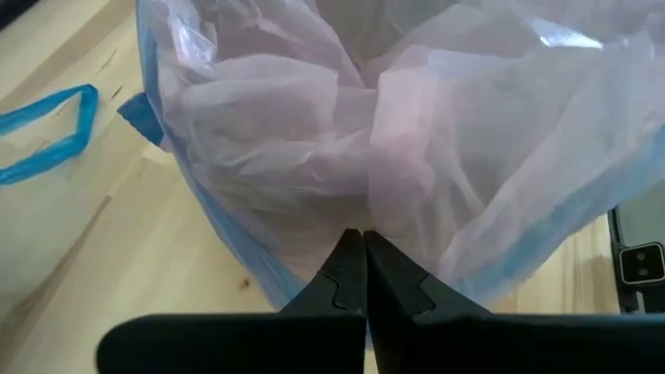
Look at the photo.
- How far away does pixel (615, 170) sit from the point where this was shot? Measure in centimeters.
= 11.9
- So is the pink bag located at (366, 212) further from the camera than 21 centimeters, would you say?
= no
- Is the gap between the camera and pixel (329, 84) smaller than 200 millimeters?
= yes
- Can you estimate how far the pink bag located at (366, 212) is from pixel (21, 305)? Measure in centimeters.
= 28.6
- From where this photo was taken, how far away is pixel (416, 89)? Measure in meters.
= 0.115
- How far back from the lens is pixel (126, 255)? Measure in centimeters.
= 27.7
